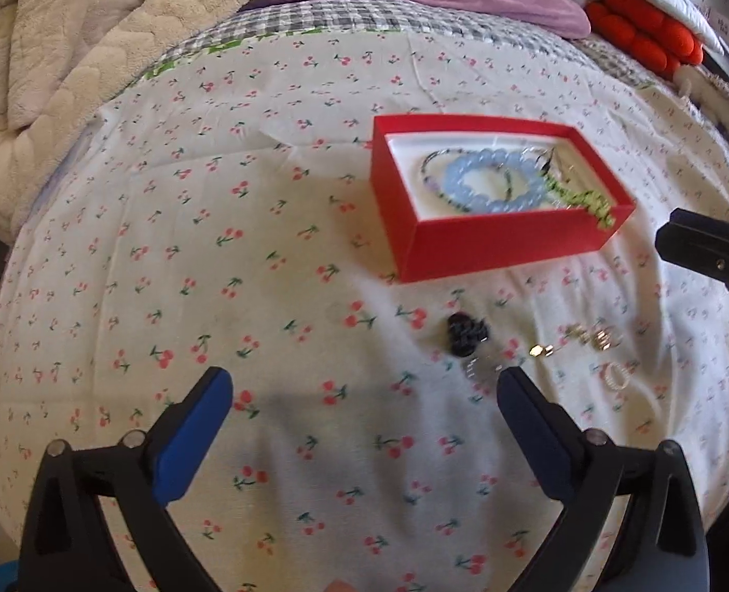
Between the spot at pixel (191,529) and the spot at pixel (392,53), the one that comes first in depth is the spot at pixel (191,529).
The distance from the camera to the spot at pixel (353,377) is 16.1 cm.
The depth at the spot at pixel (218,458) is 13.9 cm.
For the spot at pixel (140,74) versus the spot at pixel (466,136), closer to the camera is the spot at pixel (466,136).
From where the picture was taken, the spot at pixel (247,310) is about 17.4 cm away.
